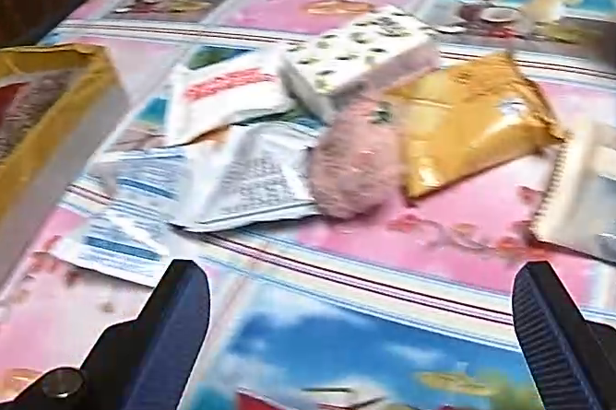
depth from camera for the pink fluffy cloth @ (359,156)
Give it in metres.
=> Roughly 0.225 m.
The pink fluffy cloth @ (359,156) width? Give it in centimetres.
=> 4.0 cm or so.
